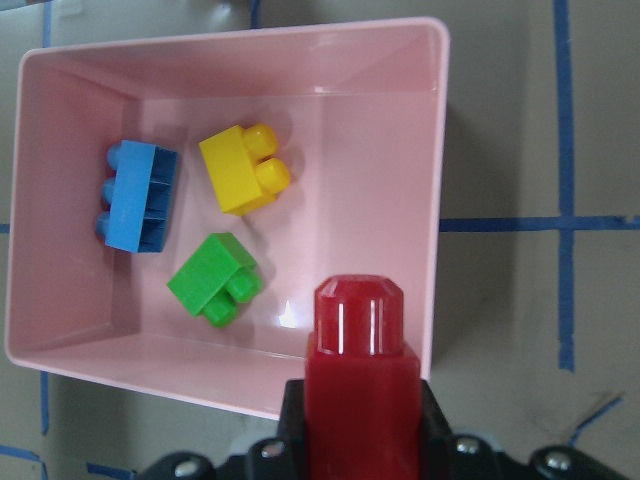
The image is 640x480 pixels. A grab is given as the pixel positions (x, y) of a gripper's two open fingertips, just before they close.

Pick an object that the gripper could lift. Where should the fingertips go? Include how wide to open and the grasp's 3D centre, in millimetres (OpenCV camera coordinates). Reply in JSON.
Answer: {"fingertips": [[200, 238], [271, 305]], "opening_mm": 89, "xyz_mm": [-79, 30, 402]}

